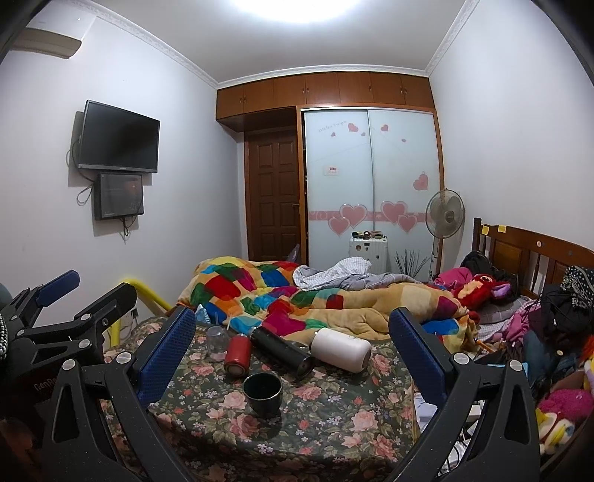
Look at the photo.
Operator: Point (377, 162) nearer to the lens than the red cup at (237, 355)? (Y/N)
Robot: N
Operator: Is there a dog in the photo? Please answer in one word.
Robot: No
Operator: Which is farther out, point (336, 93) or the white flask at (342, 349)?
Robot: point (336, 93)
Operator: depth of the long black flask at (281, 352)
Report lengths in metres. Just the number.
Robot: 0.49
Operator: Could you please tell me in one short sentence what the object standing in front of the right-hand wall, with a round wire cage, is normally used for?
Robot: It is a fan, used to move air and keep people cool.
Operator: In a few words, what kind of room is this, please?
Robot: A cluttered bedroom.
